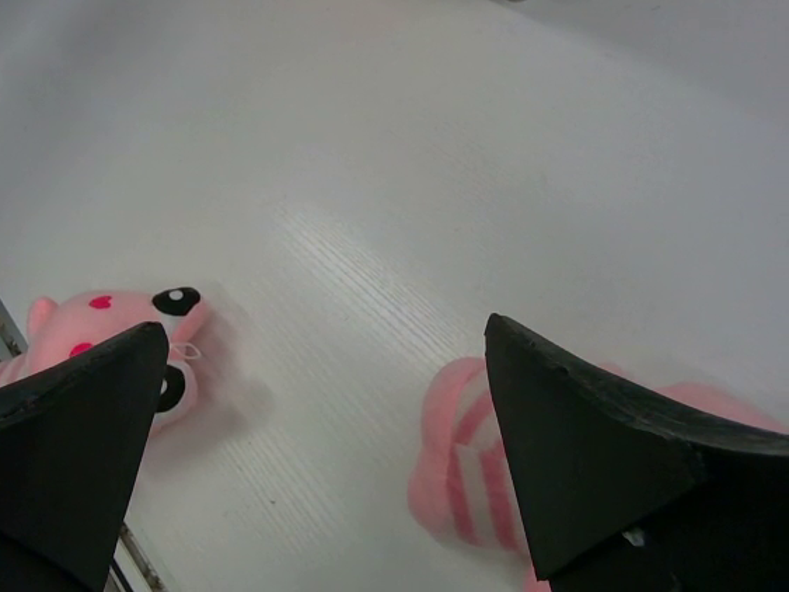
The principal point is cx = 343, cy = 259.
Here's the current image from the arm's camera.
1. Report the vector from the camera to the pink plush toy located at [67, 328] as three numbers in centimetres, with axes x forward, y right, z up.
32.3, -16.2, -4.1
